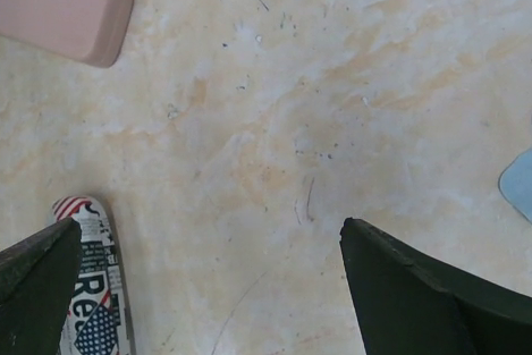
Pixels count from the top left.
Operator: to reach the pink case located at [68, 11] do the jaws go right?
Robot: no
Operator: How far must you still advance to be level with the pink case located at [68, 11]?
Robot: 233 millimetres forward.
